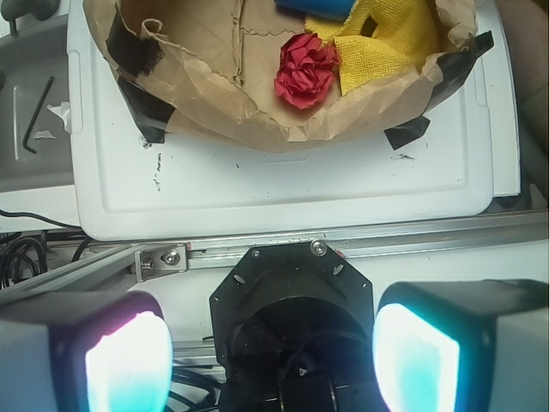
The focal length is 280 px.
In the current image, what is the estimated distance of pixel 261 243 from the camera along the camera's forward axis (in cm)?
26.6

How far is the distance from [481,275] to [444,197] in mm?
88

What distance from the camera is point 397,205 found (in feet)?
0.868

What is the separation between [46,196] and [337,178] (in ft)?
1.002

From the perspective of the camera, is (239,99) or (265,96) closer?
(239,99)

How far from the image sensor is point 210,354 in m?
0.269

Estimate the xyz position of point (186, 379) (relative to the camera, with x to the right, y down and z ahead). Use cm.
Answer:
(-7.4, 16.7, 26.8)

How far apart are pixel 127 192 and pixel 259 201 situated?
128mm

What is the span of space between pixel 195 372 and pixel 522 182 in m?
0.382

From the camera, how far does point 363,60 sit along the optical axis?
240 millimetres

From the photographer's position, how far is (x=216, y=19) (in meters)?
0.267

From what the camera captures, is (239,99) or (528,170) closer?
(239,99)

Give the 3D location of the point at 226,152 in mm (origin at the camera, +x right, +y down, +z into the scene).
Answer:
(-33, -54, 269)

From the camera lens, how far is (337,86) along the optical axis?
267 mm

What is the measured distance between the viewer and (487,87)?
0.268 meters

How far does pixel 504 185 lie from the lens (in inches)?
10.44

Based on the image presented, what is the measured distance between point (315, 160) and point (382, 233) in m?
0.094

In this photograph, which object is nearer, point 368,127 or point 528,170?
point 368,127

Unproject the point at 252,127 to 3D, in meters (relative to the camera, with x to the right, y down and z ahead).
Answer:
(-0.005, -0.044, 0.151)

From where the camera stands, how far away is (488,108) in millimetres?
267

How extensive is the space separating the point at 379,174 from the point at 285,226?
101 mm
